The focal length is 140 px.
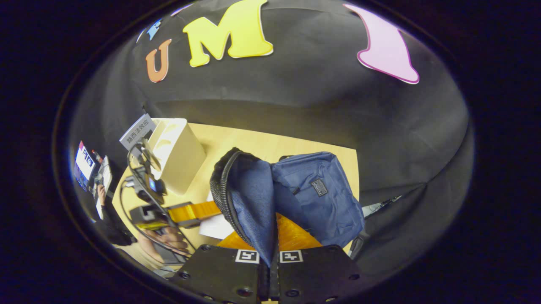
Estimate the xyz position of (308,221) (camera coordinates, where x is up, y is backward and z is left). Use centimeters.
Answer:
(-14.5, -28.1, -9.2)

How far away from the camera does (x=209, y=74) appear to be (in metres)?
0.348

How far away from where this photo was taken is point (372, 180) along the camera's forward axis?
1.482ft

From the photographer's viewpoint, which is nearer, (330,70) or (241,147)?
(330,70)

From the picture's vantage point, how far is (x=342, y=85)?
0.844ft

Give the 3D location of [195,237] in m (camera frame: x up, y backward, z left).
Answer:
(-0.264, -0.339, 0.229)

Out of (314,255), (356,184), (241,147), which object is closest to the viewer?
(314,255)

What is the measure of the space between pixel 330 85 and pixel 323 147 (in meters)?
0.274

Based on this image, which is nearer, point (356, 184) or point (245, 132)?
point (356, 184)

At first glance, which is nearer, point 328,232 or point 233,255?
point 233,255

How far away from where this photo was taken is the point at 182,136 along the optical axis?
1.197 feet

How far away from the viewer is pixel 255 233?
0.289 feet

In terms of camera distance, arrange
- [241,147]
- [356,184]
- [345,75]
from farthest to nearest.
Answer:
[241,147] > [356,184] > [345,75]

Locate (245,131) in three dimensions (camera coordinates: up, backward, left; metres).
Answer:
(0.164, -0.580, 0.095)

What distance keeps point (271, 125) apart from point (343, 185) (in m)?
0.350

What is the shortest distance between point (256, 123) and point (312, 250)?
520 millimetres

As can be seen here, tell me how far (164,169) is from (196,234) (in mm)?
248

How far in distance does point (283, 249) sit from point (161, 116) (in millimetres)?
858

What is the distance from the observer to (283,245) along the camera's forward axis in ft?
0.277

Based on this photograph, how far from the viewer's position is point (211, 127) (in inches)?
24.52

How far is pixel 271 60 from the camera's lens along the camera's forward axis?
262 mm

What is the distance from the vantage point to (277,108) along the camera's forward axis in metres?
0.414

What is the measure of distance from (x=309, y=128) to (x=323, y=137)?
67 mm
